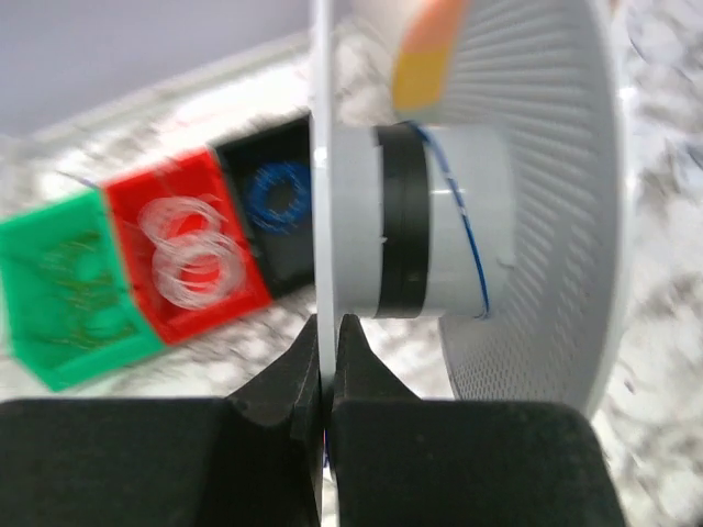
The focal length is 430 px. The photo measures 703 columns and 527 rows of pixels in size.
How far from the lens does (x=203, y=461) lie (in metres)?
0.033

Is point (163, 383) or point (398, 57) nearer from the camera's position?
point (398, 57)

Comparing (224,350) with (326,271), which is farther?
(224,350)

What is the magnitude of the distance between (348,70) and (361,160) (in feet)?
1.622

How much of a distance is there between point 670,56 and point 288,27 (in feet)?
1.771

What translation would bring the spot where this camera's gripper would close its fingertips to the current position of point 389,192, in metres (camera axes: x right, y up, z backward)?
(0.019, 0.046, -0.003)

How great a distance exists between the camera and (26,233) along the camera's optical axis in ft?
1.478

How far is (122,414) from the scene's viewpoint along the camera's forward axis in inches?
1.29

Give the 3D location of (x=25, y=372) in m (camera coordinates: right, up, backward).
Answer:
(-0.367, -0.116, -0.474)

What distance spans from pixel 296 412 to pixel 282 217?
1.509ft

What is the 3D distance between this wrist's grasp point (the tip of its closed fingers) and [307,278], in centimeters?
32.4

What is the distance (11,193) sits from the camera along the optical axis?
52.4 centimetres

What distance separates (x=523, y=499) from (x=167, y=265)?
1.703ft

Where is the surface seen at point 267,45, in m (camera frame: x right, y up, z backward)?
(-0.123, 0.314, -0.601)

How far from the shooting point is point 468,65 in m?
0.174

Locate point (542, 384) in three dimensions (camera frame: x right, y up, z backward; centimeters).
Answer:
(5.5, -3.4, -12.5)

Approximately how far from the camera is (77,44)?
48.6cm

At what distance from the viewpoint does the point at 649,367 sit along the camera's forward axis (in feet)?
1.577

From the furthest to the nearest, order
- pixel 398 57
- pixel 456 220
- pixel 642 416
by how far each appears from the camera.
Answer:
pixel 642 416 → pixel 398 57 → pixel 456 220

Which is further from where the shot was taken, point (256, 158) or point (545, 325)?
point (256, 158)

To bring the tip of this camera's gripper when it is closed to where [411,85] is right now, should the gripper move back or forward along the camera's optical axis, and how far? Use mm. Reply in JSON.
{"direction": "forward", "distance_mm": 277}

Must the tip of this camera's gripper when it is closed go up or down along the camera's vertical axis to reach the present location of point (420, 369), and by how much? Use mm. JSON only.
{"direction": "down", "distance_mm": 93}

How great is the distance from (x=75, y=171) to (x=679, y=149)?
0.785 m

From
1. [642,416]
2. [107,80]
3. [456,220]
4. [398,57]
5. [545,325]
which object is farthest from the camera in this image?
[107,80]

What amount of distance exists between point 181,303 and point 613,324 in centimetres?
45.6

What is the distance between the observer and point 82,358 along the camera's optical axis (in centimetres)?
43.4

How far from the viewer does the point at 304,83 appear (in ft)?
1.916
